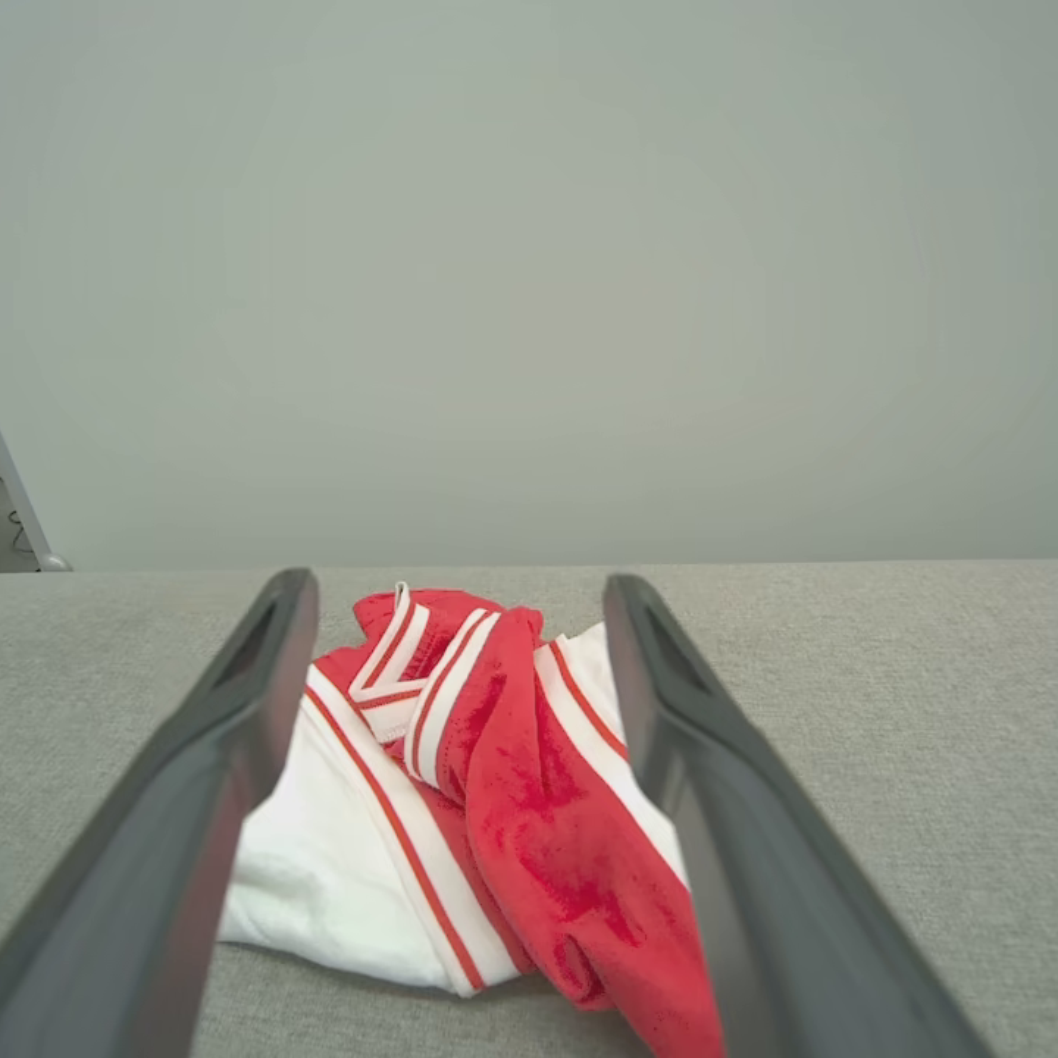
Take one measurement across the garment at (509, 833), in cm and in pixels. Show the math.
Real span ≈ 12.4 cm
Edges: (467, 995), (560, 640)
Apparent span = √((560 - 467)² + (995 - 640)²) = 367 px
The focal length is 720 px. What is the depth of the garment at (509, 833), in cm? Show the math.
Depth = focal length · real span / apparent span = 720 · 12.4 / 367 = 24.3 cm
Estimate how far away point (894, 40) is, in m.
0.446
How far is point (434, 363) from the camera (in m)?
0.622
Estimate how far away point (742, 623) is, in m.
0.370
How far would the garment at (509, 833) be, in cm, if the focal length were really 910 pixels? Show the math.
Depth = focal length · real span / apparent span = 910 · 12.4 / 367 = 30.7 cm
